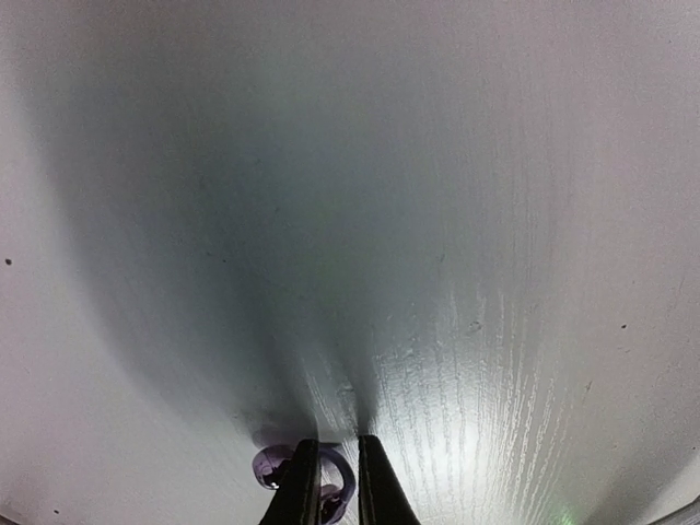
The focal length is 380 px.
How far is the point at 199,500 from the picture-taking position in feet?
0.412

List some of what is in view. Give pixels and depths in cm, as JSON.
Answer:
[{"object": "lilac-grey earbud", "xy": [268, 467], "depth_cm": 9.6}]

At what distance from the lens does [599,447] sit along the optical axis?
10.7cm

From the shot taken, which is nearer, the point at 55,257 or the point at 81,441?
the point at 55,257

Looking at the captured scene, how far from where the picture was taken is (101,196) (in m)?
0.060

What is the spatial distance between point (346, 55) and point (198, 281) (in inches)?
1.92

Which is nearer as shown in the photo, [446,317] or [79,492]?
[446,317]

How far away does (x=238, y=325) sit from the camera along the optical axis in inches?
2.94

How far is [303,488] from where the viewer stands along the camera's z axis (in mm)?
68

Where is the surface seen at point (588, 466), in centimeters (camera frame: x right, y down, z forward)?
(10.0, 8.2, 11.4)

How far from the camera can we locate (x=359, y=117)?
5.4 cm

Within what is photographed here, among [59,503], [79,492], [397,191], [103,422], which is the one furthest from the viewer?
[59,503]

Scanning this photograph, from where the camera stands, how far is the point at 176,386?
0.086 meters

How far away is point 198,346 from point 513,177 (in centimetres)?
7.2

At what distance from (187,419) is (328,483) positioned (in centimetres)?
4.5

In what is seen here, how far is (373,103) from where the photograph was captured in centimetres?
5.3

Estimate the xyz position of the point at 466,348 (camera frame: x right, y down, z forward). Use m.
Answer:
(0.027, 0.019, 0.078)

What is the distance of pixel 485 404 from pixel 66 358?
0.115 m
